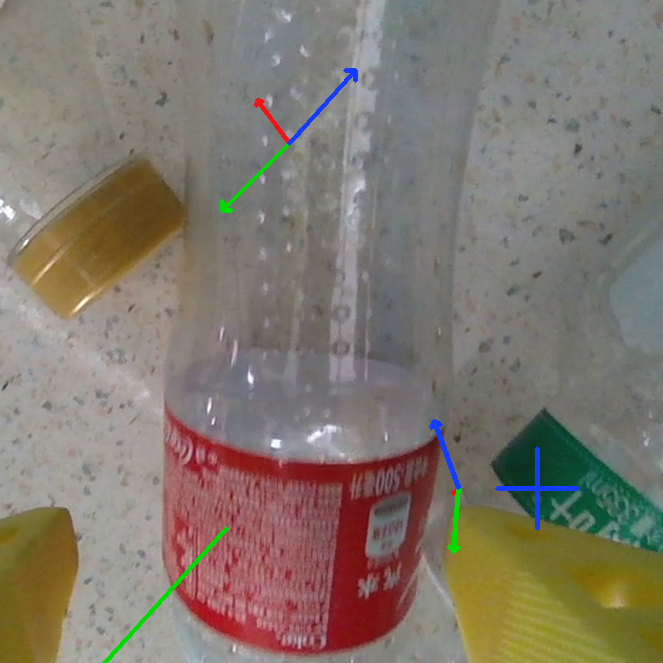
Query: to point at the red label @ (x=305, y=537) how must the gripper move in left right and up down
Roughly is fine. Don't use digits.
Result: One centimetre to the right; one centimetre down
